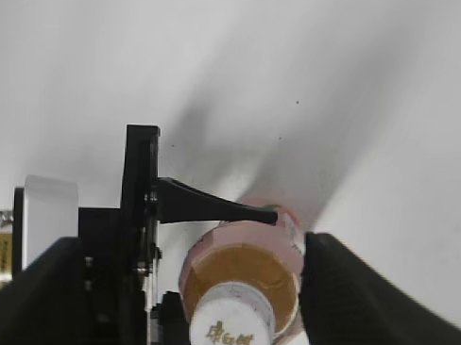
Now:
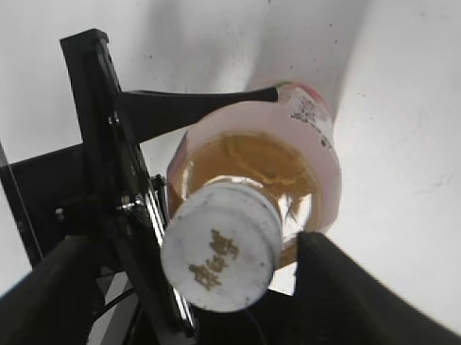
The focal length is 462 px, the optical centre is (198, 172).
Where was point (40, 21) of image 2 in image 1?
[89, 87]
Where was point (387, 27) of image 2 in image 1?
[364, 188]
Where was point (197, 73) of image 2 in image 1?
[206, 172]
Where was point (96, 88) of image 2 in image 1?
[143, 169]
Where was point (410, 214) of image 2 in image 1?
hidden
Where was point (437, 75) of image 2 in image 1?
[392, 237]
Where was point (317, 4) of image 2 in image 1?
[316, 152]
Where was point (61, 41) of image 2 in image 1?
[128, 126]
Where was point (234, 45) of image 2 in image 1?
[243, 160]
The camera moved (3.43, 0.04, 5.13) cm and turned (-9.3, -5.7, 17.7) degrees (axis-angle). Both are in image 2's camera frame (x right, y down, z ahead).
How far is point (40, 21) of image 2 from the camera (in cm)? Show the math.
In image 1: (89, 87)
Lens distortion: small
Without the rotation = (89, 87) rotated by (9.3, 5.7, -17.7) degrees = (100, 42)
Shift in x = 100 - 40 = 60 px
Pixels from centre = 100 - 198 = -98 px
Depth = (focal length × move right - pixels from centre × move ahead) / shift = (462 × 3.43 - (-98) × 5.13) / 60 = (1584.66 - (-502.74)) / 60 = 2087.4 / 60 = 34.8 cm
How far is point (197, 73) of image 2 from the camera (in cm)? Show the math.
In image 1: (206, 172)
Lens distortion: small
Without the rotation = (206, 172) rotated by (9.3, 5.7, -17.7) degrees = (240, 88)
Shift in x = 240 - 197 = 43 px
Pixels from centre = 240 - 198 = 42 px
Depth = (focal length × move right - pixels from centre × move ahead) / shift = (462 × 3.43 - 42 × 5.13) / 43 = (1584.66 - 215.46) / 43 = 1369.2 / 43 = 31.8 cm
